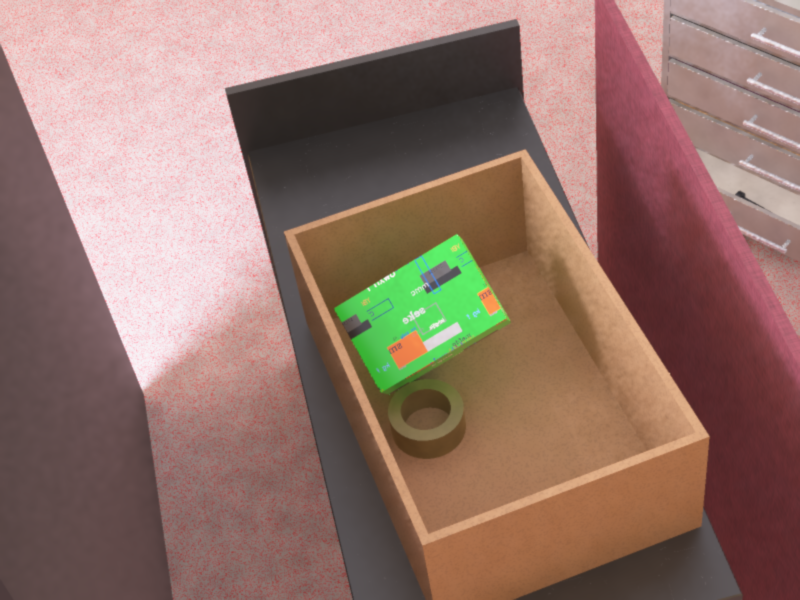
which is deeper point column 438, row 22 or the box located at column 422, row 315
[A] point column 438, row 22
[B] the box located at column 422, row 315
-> [A] point column 438, row 22
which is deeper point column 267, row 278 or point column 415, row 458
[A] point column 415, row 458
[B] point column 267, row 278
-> [B] point column 267, row 278
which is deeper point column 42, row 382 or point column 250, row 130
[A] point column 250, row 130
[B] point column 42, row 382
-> [A] point column 250, row 130
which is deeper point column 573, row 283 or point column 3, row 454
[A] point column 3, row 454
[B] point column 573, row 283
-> [B] point column 573, row 283
